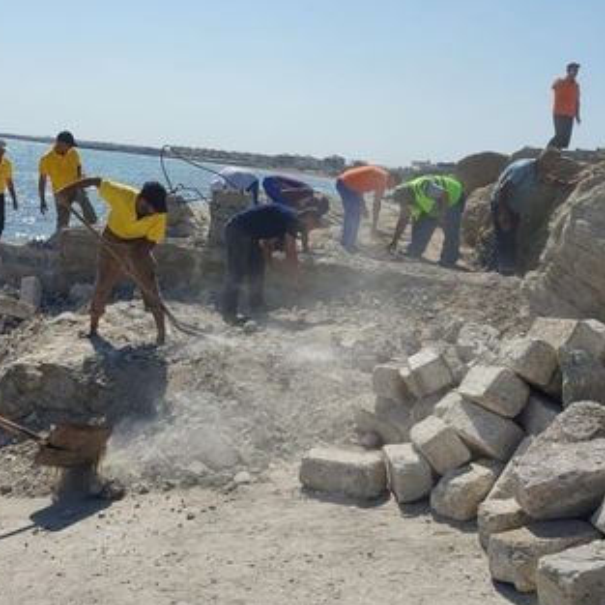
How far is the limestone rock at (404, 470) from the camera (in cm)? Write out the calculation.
Endpoints: (402, 443), (414, 504)
Real size ~ 32.4 cm
Size in pixels = sqrt((414 - 402)**2 + (504 - 443)**2) = 62 px
Focal length ~ 850 px
Depth = focal length * real size / size in pixels = 850 * 32.4 / 62 = 444.2 cm
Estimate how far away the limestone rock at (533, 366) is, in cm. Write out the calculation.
Endpoints: (502, 363), (558, 363)
Real size ~ 30.1 cm
Size in pixels = 558 - 502 = 56 px
Depth = focal length * real size / size in pixels = 850 * 30.1 / 56 = 456.9 cm
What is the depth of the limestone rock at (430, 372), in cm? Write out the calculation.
Endpoints: (427, 347), (427, 397)
Real size ~ 29.8 cm
Size in pixels = 397 - 347 = 50 px
Depth = focal length * real size / size in pixels = 850 * 29.8 / 50 = 506.6 cm
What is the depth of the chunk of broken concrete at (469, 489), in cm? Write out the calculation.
Endpoints: (477, 461), (444, 521)
Real size ~ 33.8 cm
Size in pixels = sqrt((477 - 444)**2 + (521 - 461)**2) = 68 px
Depth = focal length * real size / size in pixels = 850 * 33.8 / 68 = 422.5 cm
